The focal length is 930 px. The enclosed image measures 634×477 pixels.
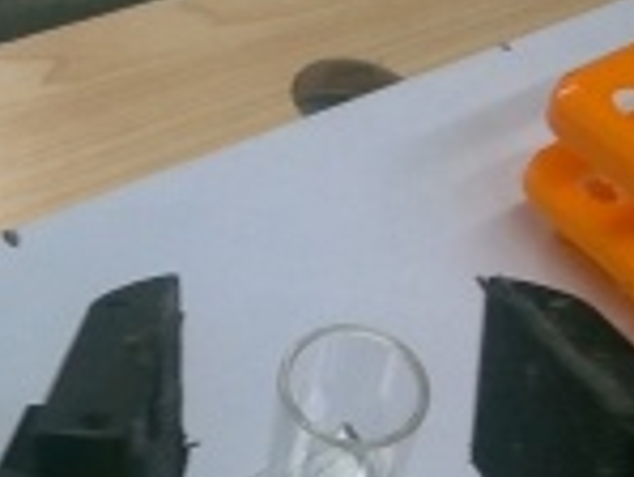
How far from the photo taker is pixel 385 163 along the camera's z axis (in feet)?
0.967

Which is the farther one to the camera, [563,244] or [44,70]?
[44,70]

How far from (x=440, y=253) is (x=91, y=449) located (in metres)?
0.207

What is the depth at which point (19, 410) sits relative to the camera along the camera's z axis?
206 millimetres

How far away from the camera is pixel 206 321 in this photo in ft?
0.775

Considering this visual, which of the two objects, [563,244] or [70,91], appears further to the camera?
[70,91]

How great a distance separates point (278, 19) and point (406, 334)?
17.5cm

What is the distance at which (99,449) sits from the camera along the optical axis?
0.238 feet

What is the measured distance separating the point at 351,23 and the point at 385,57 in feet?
0.080

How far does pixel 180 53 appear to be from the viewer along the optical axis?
0.348m

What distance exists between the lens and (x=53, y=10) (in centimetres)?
150.6

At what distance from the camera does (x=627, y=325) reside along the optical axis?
0.263 meters

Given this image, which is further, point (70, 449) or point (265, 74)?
point (265, 74)

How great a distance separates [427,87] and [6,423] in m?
0.190

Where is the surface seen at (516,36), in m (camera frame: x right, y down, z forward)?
(0.081, -0.082, 0.400)

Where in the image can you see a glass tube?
(346, 470)

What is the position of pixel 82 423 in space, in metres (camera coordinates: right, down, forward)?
(-0.019, 0.015, 0.074)

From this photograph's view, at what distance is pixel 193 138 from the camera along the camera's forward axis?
317 millimetres
